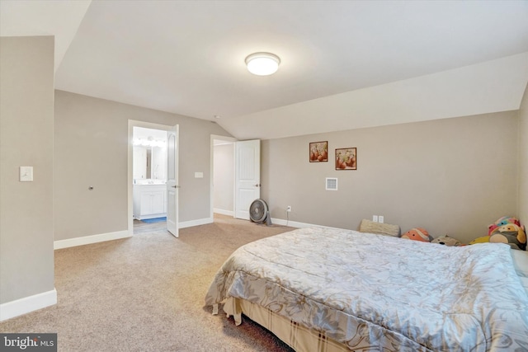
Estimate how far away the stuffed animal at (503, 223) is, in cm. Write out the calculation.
Opposite edges: (488, 229), (519, 220)
Actual size ≈ 38.5 cm
Size in the image = √((519 - 488)² + (229 - 220)²) = 32 px
Focal length ≈ 230 px
Depth = focal length × actual size / size in the image = 230 × 38.5 / 32 = 276.7 cm
